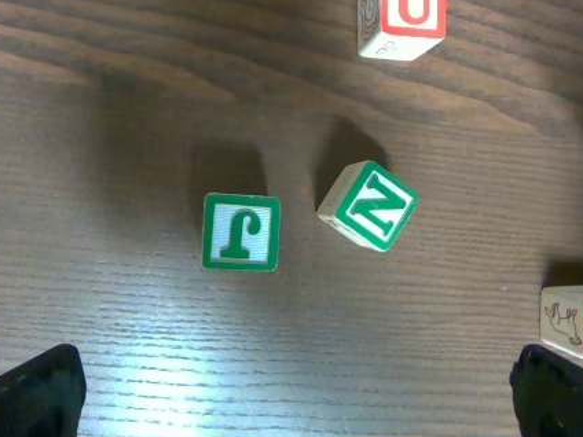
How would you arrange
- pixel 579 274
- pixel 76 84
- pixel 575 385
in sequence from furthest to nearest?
pixel 579 274 → pixel 76 84 → pixel 575 385

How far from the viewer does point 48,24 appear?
0.190m

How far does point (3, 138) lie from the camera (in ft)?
0.616

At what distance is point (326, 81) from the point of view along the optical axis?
213 millimetres

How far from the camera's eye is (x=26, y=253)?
0.191 m

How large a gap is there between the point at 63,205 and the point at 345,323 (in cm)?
14.0

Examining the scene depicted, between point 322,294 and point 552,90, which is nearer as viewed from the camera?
point 322,294

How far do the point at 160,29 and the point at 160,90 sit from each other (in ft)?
0.089

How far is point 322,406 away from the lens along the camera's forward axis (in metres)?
0.218

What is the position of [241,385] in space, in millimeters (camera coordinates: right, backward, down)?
(-24, -210, 78)

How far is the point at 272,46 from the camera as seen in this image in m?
0.208

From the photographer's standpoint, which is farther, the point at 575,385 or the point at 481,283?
the point at 481,283

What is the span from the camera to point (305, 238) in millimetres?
214

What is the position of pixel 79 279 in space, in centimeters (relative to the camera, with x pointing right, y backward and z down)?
(-9.3, -19.5, 2.7)

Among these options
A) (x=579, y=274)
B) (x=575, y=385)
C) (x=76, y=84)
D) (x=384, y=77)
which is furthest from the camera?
(x=579, y=274)

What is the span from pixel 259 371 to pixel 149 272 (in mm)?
69

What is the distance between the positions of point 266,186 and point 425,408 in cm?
14.0

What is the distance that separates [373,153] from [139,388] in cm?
15.4

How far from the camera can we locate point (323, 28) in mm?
212

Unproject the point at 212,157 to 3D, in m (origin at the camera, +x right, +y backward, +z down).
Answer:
(-0.036, -0.204, -0.028)

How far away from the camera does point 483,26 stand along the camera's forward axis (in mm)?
228

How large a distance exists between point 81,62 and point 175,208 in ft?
0.245
